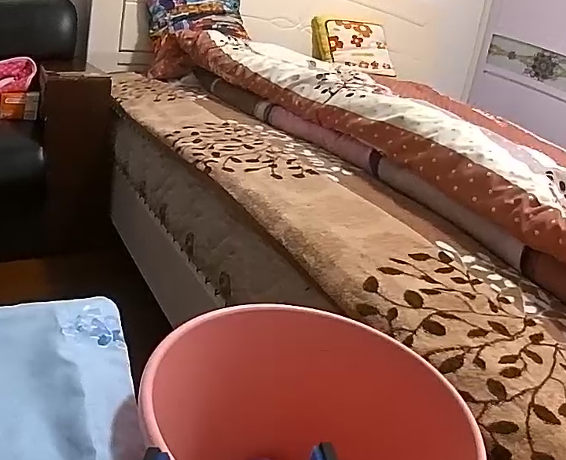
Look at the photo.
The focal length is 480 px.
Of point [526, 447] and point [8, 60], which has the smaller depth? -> That would be point [526, 447].
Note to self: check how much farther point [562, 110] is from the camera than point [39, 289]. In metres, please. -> Roughly 1.26 m.
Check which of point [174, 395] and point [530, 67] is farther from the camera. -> The more distant is point [530, 67].
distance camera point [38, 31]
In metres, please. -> It's about 1.48 m away.
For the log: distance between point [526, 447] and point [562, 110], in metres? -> About 2.70 m, straight-line.
